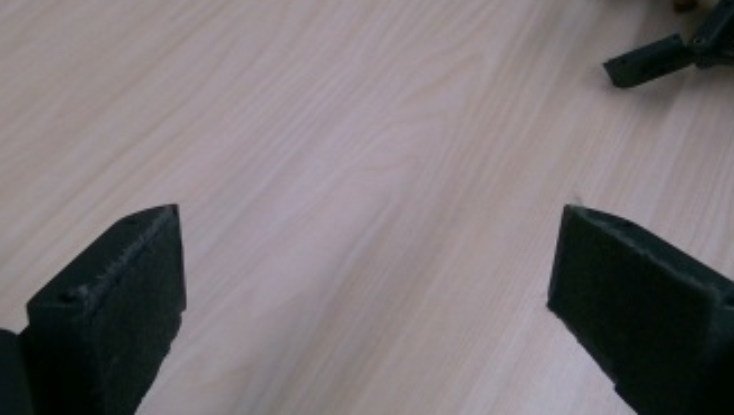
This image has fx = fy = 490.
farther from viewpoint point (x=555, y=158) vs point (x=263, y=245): point (x=555, y=158)
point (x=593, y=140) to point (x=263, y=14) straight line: 22.6 cm
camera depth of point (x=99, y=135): 27.2 cm
